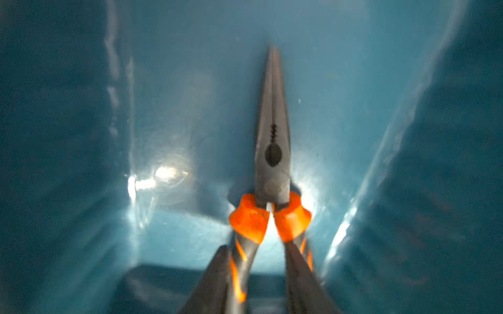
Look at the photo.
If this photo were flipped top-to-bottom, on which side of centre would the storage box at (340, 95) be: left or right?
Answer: right
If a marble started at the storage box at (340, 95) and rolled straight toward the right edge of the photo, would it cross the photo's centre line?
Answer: no
